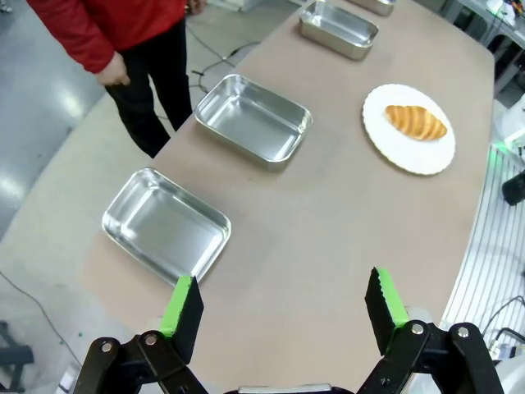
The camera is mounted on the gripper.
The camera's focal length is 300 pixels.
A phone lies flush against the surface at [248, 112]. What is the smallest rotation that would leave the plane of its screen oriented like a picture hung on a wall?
88°
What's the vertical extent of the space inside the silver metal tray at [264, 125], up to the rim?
5.1 cm
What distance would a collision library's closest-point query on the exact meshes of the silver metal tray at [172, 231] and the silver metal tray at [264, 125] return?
10.0 cm
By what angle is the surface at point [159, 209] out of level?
6°
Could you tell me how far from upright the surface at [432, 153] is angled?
83°
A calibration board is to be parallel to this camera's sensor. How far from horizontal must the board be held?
20°
